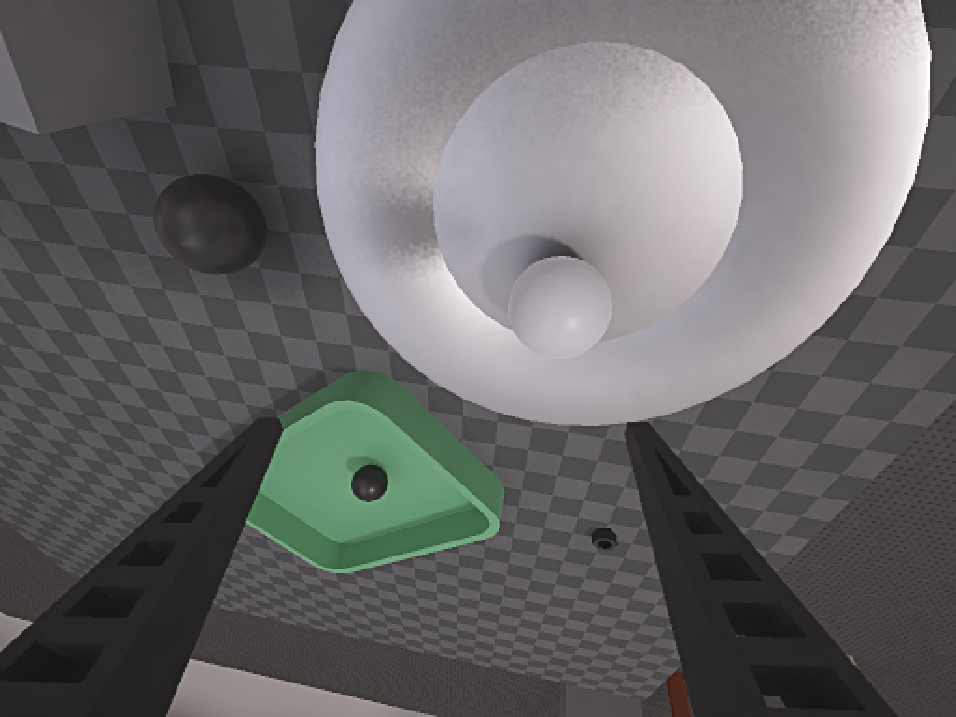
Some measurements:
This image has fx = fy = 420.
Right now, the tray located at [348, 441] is 21.6 centimetres from the gripper tips.
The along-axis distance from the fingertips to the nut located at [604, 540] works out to 8.7 centimetres.
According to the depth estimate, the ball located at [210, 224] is 17.0 centimetres from the camera.
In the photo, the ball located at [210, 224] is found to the left of the gripper.
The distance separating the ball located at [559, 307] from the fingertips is 7.4 centimetres.
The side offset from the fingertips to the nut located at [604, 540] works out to 9.6 centimetres to the right.
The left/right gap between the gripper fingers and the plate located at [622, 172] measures 5.9 centimetres to the right.
